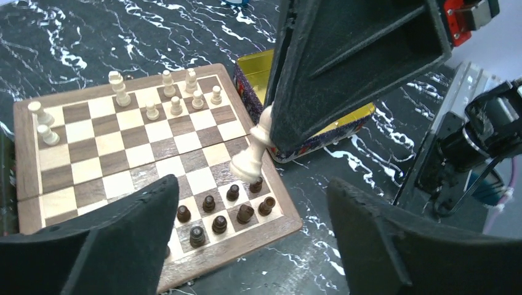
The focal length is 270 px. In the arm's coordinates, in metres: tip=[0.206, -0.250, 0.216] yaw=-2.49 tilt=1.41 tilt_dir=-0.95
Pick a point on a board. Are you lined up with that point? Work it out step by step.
Board: pixel (118, 150)
Spot straight below the gripper: (251, 181)
Error right in the picture ≈ -0.139 m
Error up in the picture ≈ 0.108 m
Picture right, in the arm's axes = (cos(yaw), sin(yaw)) = (cos(-2.49), sin(-2.49)) = (-0.795, -0.606)
Picture up, in the arm's axes = (-sin(yaw), cos(yaw)) = (0.606, -0.795)
Move = error right × picture right + error up × picture up = -0.139 × (-0.795, -0.606) + 0.108 × (0.606, -0.795) = (0.176, -0.002) m
Target = tip + move = (0.206, -0.250) + (0.176, -0.002) = (0.382, -0.252) m
Distance to move = √(0.176² + (-0.002)²) = 0.176 m
Lined up (within 0.02 m)? 0.176 ≥ 0.02, so no
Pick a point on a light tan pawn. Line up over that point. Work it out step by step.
Light tan pawn: pixel (49, 135)
Spot straight below the gripper: (251, 181)
Error right in the picture ≈ -0.214 m
Error up in the picture ≈ 0.113 m
Picture right, in the arm's axes = (cos(yaw), sin(yaw)) = (cos(-2.49), sin(-2.49)) = (-0.795, -0.606)
Picture up, in the arm's axes = (-sin(yaw), cos(yaw)) = (0.606, -0.795)
Move = error right × picture right + error up × picture up = -0.214 × (-0.795, -0.606) + 0.113 × (0.606, -0.795) = (0.239, 0.040) m
Target = tip + move = (0.206, -0.250) + (0.239, 0.040) = (0.445, -0.210) m
Distance to move = √(0.239² + 0.040²) = 0.242 m
Lined up before moving (within 0.02 m)? 0.242 ≥ 0.02, so no
